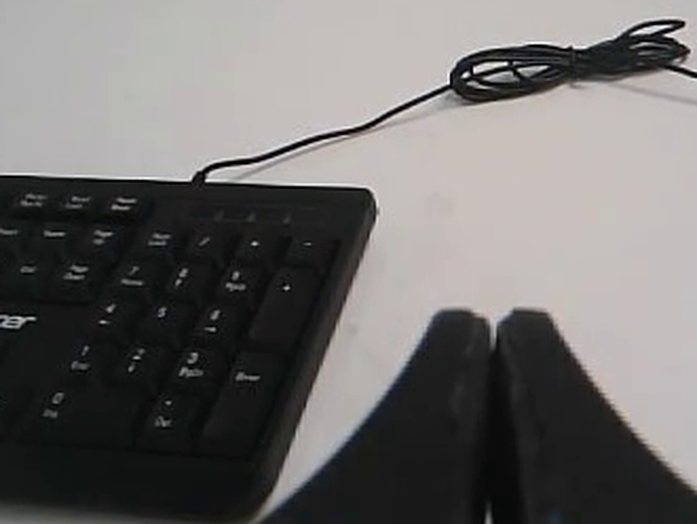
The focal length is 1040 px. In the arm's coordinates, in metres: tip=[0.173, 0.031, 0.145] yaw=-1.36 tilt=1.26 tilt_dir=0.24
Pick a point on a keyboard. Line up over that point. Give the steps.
Keyboard: at (64, 343)
Going straight down, the gripper lands: below the picture
Error right in the picture ≈ -0.149 m
Error up in the picture ≈ 0.158 m
Picture right, in the arm's axes = (cos(yaw), sin(yaw)) = (cos(-1.36), sin(-1.36)) = (0.209, -0.978)
Picture up, in the arm's axes = (-sin(yaw), cos(yaw)) = (0.978, 0.209)
Move = error right × picture right + error up × picture up = -0.149 × (0.209, -0.978) + 0.158 × (0.978, 0.209) = (0.123, 0.179) m
New position = tip + move = (0.173, 0.031) + (0.123, 0.179) = (0.296, 0.210) m
Distance to move = √(0.123² + 0.179²) = 0.217 m
Lined up to begin with (within 0.02 m)? 0.217 ≥ 0.02, so no
